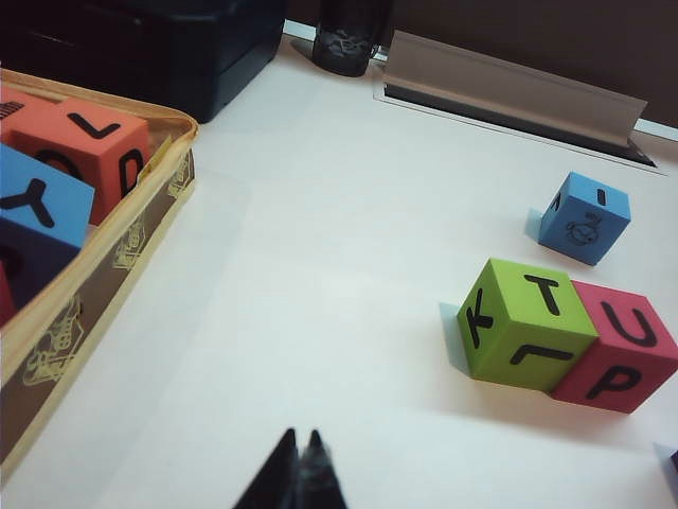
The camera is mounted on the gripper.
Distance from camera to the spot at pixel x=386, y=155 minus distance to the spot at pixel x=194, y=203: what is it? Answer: 134 mm
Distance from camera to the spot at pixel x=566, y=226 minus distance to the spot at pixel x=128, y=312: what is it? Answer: 141 mm
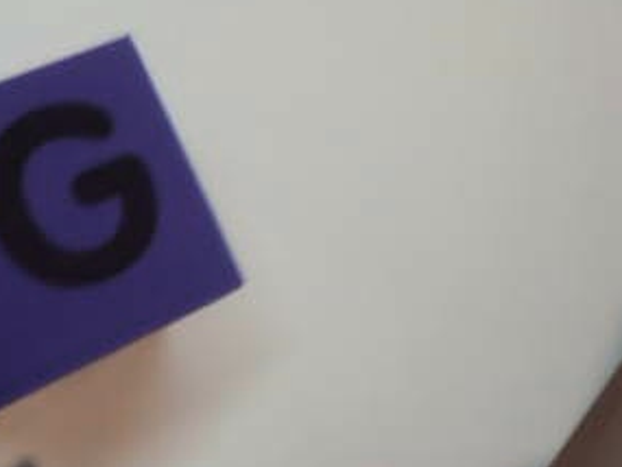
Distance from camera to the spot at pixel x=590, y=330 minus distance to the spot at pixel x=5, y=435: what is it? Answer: 66 mm
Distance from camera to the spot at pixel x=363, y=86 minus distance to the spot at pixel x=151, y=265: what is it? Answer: 85 mm
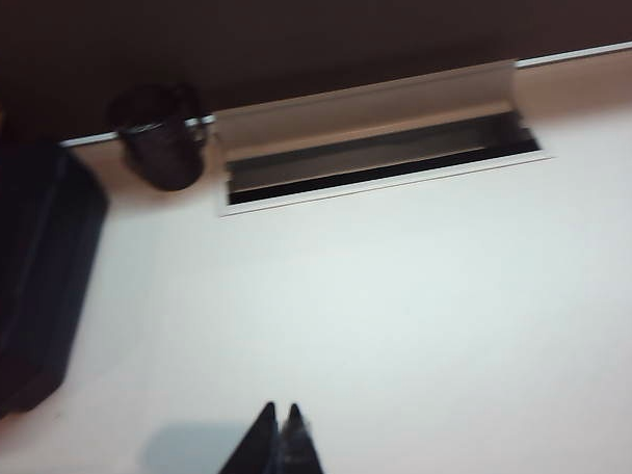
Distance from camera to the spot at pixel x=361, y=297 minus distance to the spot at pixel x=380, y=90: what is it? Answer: -91 mm
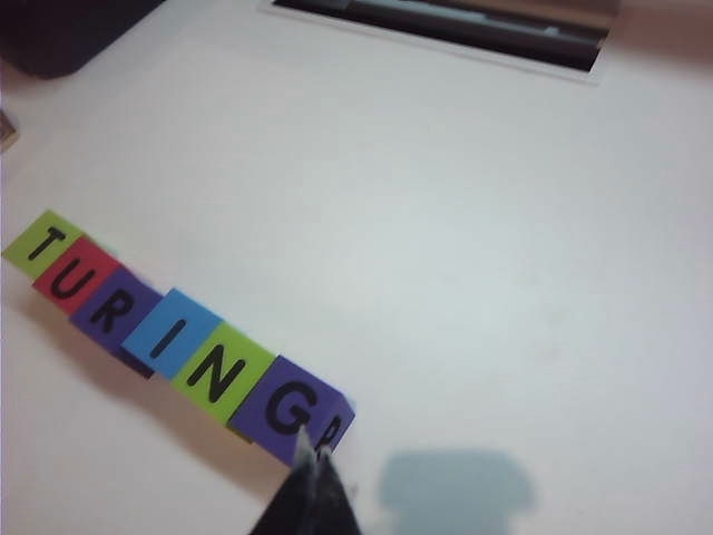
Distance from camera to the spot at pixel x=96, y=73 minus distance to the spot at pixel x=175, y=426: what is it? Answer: 234 mm
